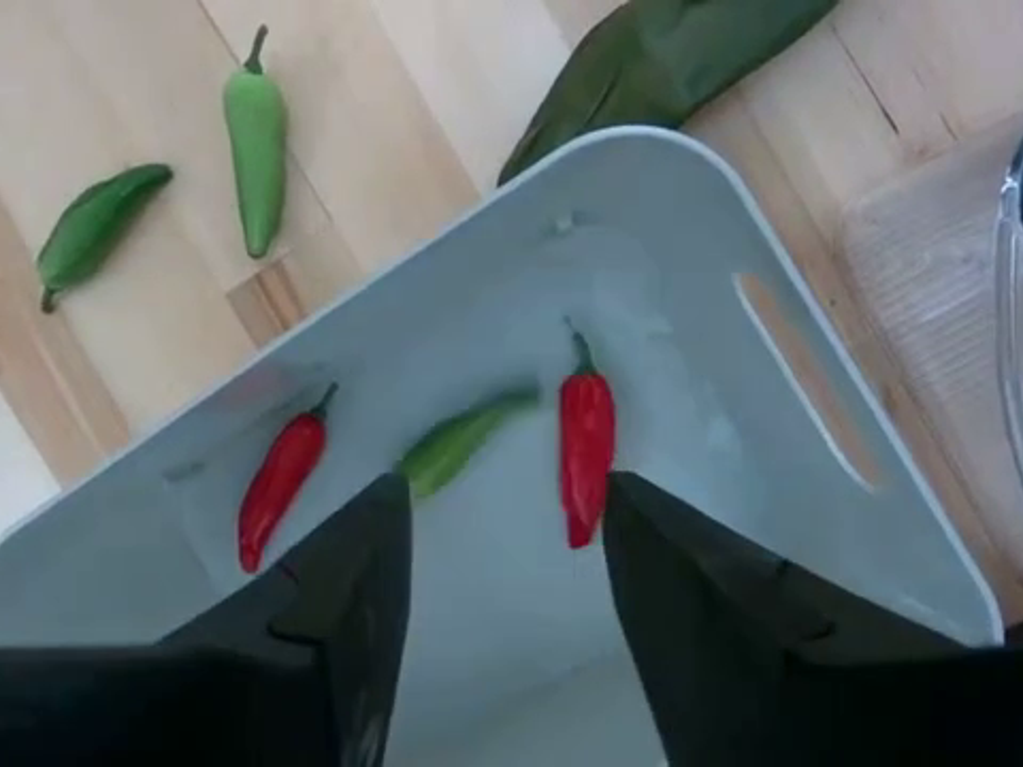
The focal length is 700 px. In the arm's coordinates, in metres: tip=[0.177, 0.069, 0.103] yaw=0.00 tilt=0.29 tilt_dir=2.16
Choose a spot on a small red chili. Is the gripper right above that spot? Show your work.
Small red chili: pixel (585, 395)
Going straight down, the gripper lands at: (534, 409)
Gap right in the image ~ 0.015 m
Gap up in the image ~ 0.006 m
Image right, in the arm's axes = (cos(yaw), sin(yaw)) = (cos(0.00), sin(0.00)) = (1.000, 0.000)
Image up, in the arm's axes = (-sin(yaw), cos(yaw)) = (0.000, 1.000)
Move = gap right * image right + gap up * image up = 0.015 * (1.000, 0.000) + 0.006 * (0.000, 1.000) = (0.015, 0.006) m
New position = tip + move = (0.177, 0.069) + (0.015, 0.006) = (0.192, 0.075) m
Length of the move = sqrt(0.015**2 + 0.006**2) = 0.016 m
Lined up (within 0.02 m)? 0.016 < 0.02, so yes
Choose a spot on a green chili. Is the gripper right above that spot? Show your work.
Green chili: pixel (96, 222)
Going straight down, the gripper lands at: (534, 409)
Gap right in the image ~ -0.136 m
Gap up in the image ~ 0.057 m
Image right, in the arm's axes = (cos(yaw), sin(yaw)) = (cos(0.00), sin(0.00)) = (1.000, 0.000)
Image up, in the arm's axes = (-sin(yaw), cos(yaw)) = (0.000, 1.000)
Move = gap right * image right + gap up * image up = -0.136 * (1.000, 0.000) + 0.057 * (0.000, 1.000) = (-0.136, 0.057) m
New position = tip + move = (0.177, 0.069) + (-0.136, 0.057) = (0.041, 0.126) m
Length of the move = sqrt((-0.136)**2 + 0.057**2) = 0.147 m
Lined up (within 0.02 m)? 0.147 >= 0.02, so no
